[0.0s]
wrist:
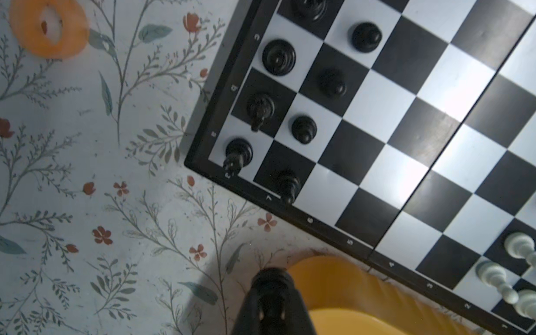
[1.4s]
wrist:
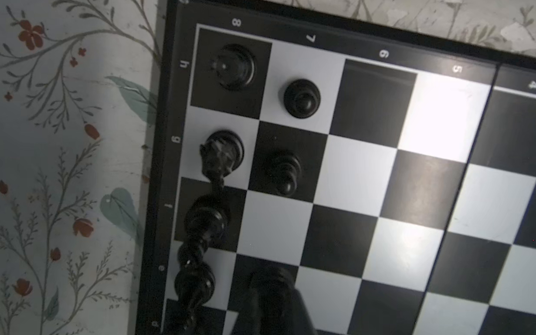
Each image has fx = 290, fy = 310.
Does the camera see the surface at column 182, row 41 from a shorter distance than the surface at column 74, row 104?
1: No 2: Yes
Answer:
2
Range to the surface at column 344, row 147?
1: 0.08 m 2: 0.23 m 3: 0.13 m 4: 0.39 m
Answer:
3
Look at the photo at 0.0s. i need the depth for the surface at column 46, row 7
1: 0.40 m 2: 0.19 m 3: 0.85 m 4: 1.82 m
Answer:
2
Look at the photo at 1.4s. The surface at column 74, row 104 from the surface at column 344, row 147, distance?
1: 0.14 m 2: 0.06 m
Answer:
1
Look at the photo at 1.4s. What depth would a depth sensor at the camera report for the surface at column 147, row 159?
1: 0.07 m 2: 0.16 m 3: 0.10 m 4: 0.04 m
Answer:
2
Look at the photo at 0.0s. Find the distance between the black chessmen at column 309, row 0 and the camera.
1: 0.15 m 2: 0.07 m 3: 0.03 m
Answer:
1
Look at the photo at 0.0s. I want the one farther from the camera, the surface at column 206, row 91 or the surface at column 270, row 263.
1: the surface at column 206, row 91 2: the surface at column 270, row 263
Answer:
2
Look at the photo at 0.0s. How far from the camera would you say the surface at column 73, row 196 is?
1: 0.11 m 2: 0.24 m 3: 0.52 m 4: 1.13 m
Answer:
2
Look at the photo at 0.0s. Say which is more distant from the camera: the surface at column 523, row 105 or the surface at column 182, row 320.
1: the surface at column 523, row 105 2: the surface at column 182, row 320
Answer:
2
